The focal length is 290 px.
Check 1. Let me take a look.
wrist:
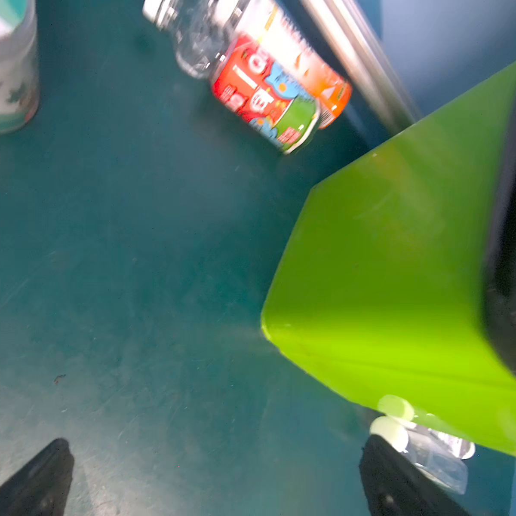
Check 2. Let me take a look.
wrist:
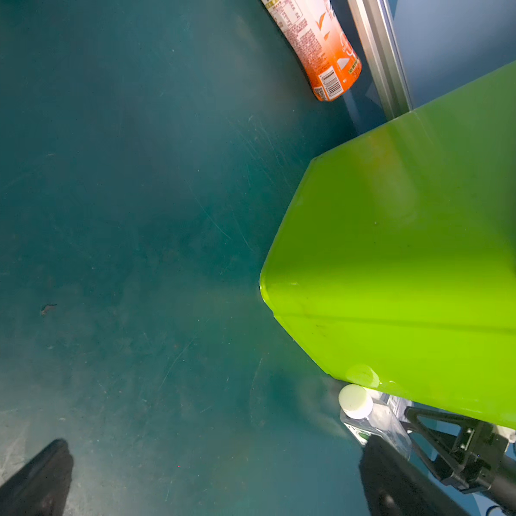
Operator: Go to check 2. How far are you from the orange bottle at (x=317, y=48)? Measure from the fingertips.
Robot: About 0.421m.
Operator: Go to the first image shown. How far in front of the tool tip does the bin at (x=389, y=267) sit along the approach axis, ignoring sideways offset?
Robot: About 0.137m.
